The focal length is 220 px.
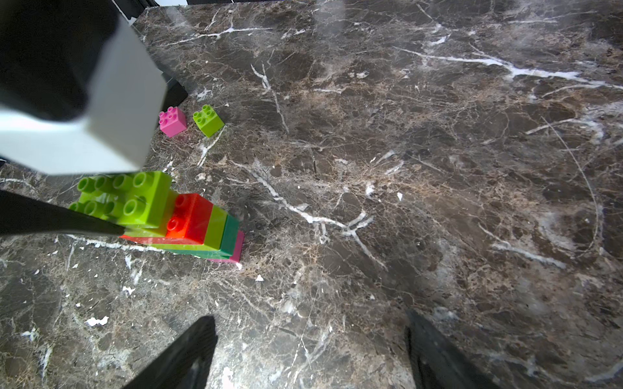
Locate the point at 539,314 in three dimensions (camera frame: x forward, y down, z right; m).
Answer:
(0.163, 0.080, 0.173)

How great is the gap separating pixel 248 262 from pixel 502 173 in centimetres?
26.7

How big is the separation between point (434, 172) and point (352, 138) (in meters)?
0.10

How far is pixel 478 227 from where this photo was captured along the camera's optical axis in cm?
19.6

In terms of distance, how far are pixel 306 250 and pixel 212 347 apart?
138 millimetres

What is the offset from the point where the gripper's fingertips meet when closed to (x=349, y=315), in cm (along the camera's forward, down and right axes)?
(9.8, 4.4, 3.6)

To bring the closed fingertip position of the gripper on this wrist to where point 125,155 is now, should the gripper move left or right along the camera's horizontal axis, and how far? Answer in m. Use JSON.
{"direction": "left", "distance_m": 0.047}

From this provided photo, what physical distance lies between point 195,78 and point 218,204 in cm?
26.3

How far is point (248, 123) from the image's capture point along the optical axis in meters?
0.32

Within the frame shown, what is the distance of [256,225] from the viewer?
250mm

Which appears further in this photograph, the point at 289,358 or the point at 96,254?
the point at 96,254

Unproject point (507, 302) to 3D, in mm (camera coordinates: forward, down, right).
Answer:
(170, 75, 156)

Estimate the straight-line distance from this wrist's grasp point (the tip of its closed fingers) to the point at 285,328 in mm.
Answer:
124

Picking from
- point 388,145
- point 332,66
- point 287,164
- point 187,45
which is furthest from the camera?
point 187,45

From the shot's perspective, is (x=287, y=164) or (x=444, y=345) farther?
(x=287, y=164)

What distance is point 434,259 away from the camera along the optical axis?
19.4 centimetres

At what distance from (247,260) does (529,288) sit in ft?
0.82

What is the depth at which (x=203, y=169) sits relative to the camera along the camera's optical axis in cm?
30.6

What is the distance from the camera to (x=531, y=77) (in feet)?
0.79

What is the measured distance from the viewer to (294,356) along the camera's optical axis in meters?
0.19

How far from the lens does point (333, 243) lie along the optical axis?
22.1 centimetres

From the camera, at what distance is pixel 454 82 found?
0.26 m

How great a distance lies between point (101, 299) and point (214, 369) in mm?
177

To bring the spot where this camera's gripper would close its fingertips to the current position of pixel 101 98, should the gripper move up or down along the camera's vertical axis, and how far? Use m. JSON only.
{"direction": "up", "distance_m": 0.071}

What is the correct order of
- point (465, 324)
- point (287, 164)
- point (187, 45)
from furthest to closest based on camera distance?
1. point (187, 45)
2. point (287, 164)
3. point (465, 324)

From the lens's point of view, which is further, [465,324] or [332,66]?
[332,66]

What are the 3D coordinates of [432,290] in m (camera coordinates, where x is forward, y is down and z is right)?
(0.185, 0.072, 0.105)
